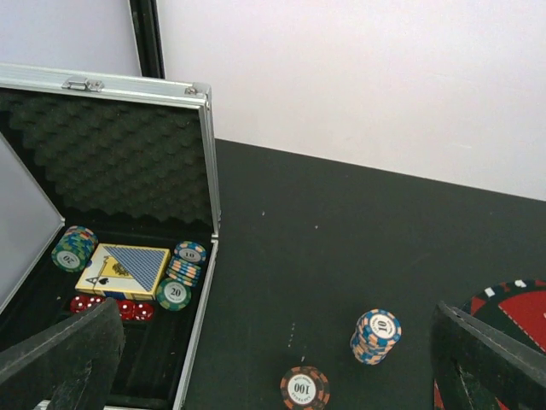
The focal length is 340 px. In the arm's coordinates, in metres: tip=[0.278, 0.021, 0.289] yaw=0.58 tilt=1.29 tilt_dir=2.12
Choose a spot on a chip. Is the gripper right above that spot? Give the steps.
Chip: at (173, 295)
Spot straight below the gripper: below the image
Gap right in the image ≈ -0.092 m
Gap up in the image ≈ 0.167 m
Image right, in the arm's axes = (cos(yaw), sin(yaw)) = (cos(0.58), sin(0.58)) = (0.836, 0.548)
Image up, in the arm's axes = (-sin(yaw), cos(yaw)) = (-0.548, 0.836)
Move = gap right × image right + gap up × image up = -0.092 × (0.836, 0.548) + 0.167 × (-0.548, 0.836) = (-0.168, 0.089) m
New position = tip + move = (0.278, 0.021) + (-0.168, 0.089) = (0.110, 0.110) m
Distance to move = √((-0.168)² + 0.089²) = 0.190 m
Lined up (within 0.02 m)? 0.190 ≥ 0.02, so no
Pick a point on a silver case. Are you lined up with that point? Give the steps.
Silver case: at (192, 96)
Spot straight below the gripper: below the image
Gap right in the image ≈ -0.069 m
Gap up in the image ≈ 0.222 m
Image right, in the arm's axes = (cos(yaw), sin(yaw)) = (cos(0.58), sin(0.58)) = (0.836, 0.548)
Image up, in the arm's axes = (-sin(yaw), cos(yaw)) = (-0.548, 0.836)
Move = gap right × image right + gap up × image up = -0.069 × (0.836, 0.548) + 0.222 × (-0.548, 0.836) = (-0.179, 0.148) m
New position = tip + move = (0.278, 0.021) + (-0.179, 0.148) = (0.099, 0.169) m
Distance to move = √((-0.179)² + 0.148²) = 0.232 m
Lined up (within 0.02 m)? 0.232 ≥ 0.02, so no
